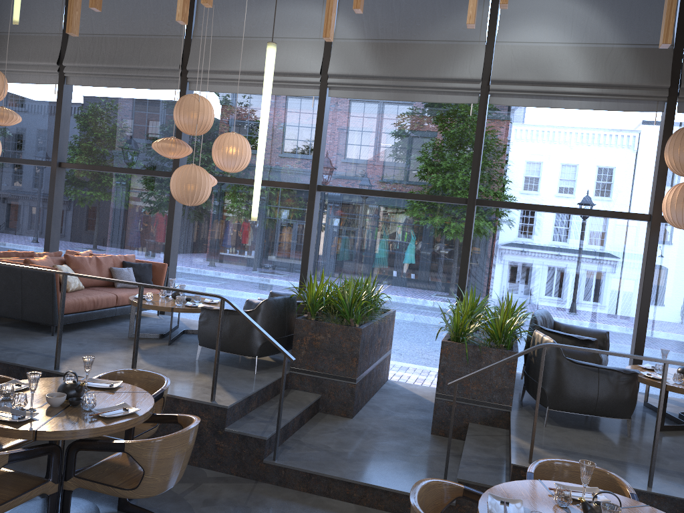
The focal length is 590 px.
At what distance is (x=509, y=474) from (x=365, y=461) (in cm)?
112

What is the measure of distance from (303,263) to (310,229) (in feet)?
1.51

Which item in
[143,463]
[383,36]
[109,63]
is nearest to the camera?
[143,463]

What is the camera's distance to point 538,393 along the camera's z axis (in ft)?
13.5

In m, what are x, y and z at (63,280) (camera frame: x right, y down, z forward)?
(-2.39, 0.20, 5.10)

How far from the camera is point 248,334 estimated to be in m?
5.72

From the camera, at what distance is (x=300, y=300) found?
766 cm

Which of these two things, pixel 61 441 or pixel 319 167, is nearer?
pixel 61 441

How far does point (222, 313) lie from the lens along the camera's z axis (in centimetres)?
471

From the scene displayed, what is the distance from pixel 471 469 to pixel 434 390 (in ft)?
9.56

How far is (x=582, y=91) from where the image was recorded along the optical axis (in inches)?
271

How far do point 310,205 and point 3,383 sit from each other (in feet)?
14.6

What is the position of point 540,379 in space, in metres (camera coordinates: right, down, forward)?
(1.37, 0.85, 4.09)

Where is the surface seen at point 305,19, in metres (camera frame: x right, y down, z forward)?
(-0.48, -3.14, 7.84)

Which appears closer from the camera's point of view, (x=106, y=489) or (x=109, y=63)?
(x=106, y=489)

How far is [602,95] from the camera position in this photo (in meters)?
6.86

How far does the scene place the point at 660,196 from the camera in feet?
22.0

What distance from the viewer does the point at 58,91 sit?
350 inches

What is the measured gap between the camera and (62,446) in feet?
12.2

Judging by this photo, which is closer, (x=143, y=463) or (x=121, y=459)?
(x=143, y=463)

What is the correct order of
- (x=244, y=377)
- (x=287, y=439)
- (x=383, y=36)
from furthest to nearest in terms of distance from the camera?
1. (x=383, y=36)
2. (x=244, y=377)
3. (x=287, y=439)

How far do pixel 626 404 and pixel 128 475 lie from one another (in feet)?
12.8

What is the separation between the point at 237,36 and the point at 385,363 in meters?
4.82
